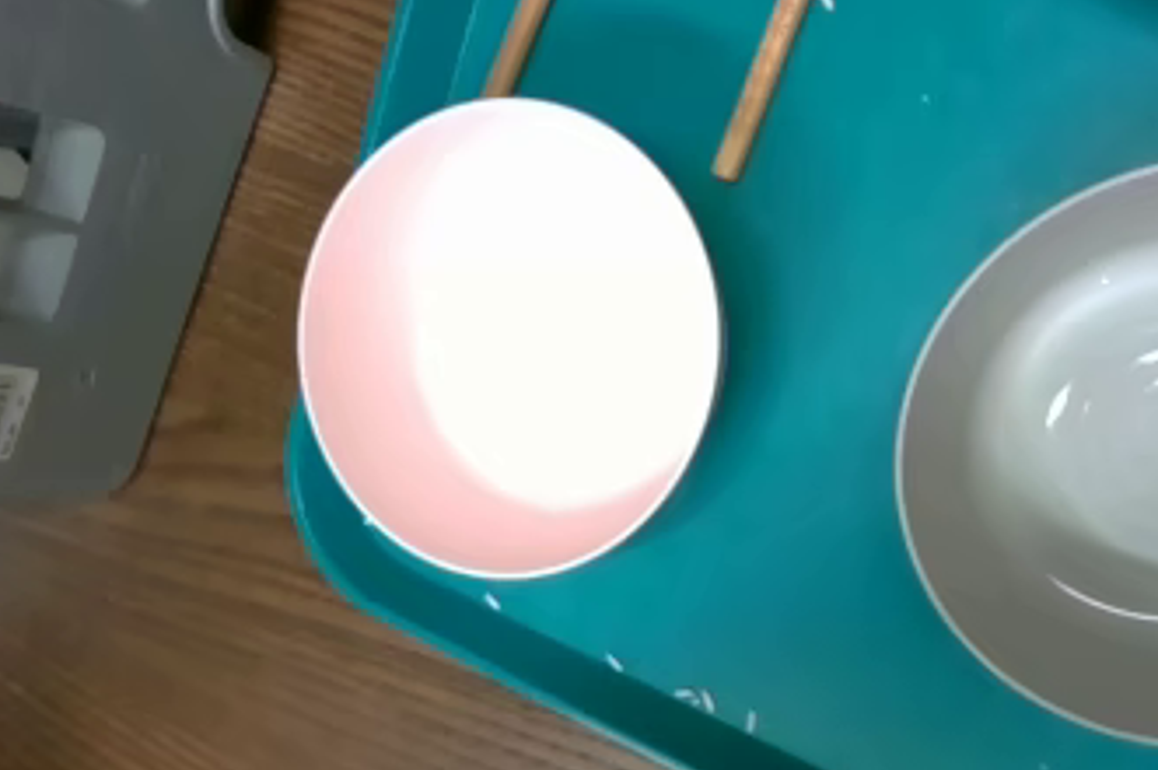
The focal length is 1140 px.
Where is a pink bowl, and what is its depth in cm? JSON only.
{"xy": [505, 299], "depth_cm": 31.2}
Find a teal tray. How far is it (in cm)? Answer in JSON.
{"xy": [1002, 71], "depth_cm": 27.2}
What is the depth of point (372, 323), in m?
0.32
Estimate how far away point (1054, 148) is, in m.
0.27
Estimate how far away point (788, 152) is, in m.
0.30
